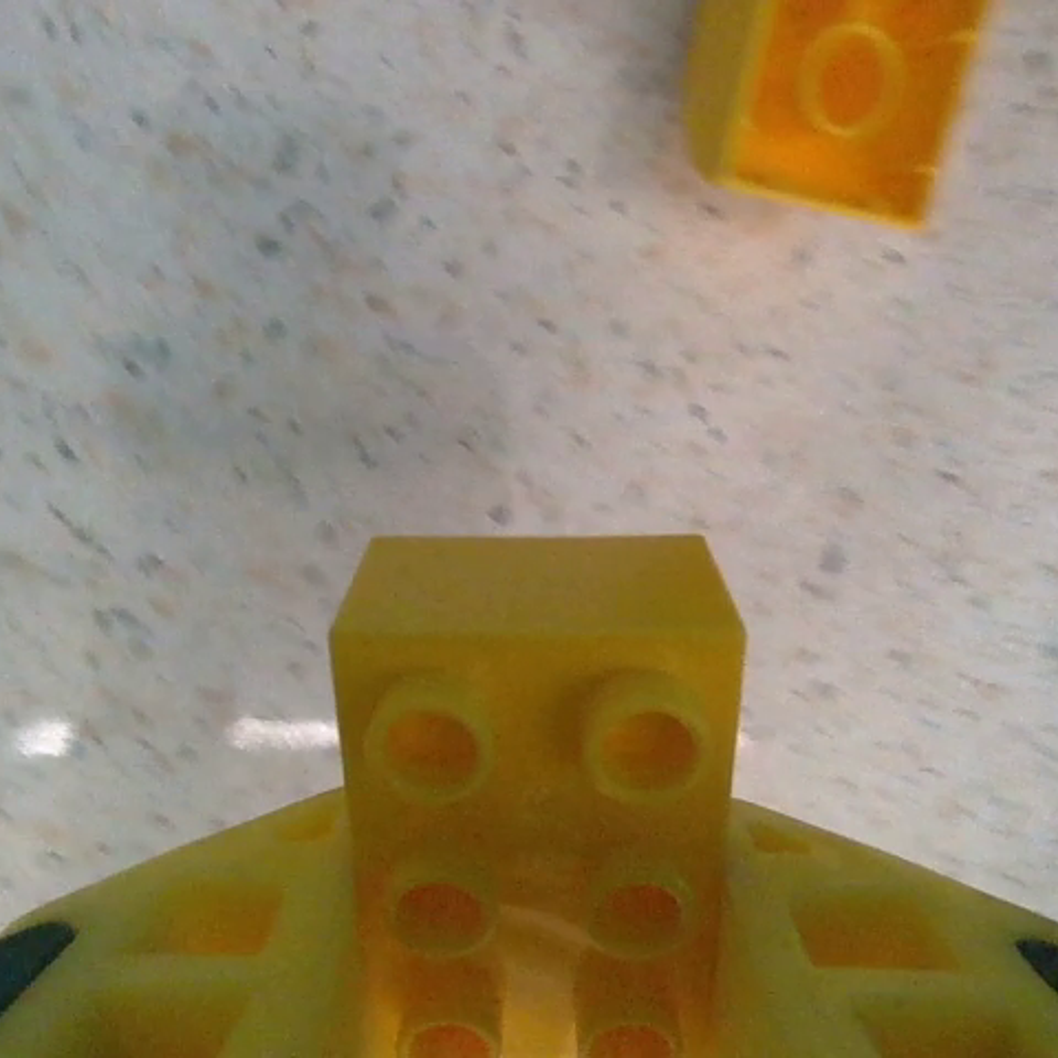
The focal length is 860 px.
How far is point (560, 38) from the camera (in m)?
0.12
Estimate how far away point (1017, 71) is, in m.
0.13
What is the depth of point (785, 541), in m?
0.15
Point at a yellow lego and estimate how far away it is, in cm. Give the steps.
Location: (821, 100)
Endpoints: (690, 62), (954, 114)
Size in the image = √((954 − 690)² + (114 − 62)²) = 269 px
True size ≈ 3.5 cm
Distance = focal length × true size ÷ size in the image = 860 × 3.5 ÷ 269 = 11.2 cm
